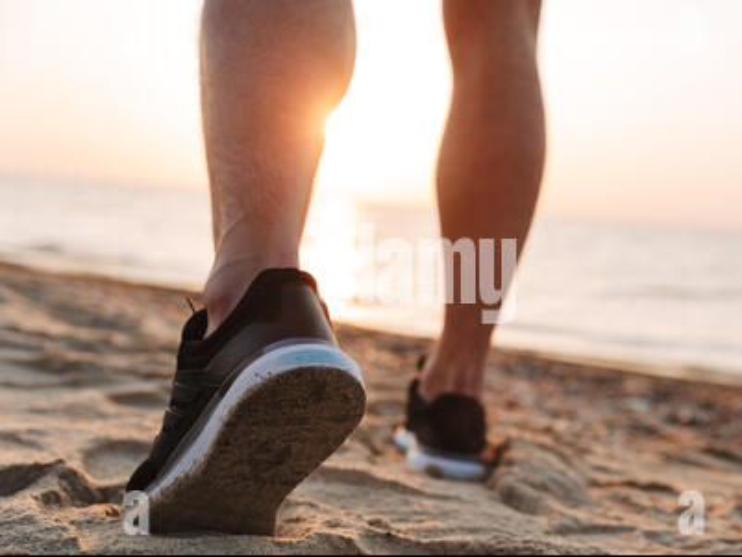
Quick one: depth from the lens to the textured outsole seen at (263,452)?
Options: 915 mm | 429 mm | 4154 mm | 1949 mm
915 mm
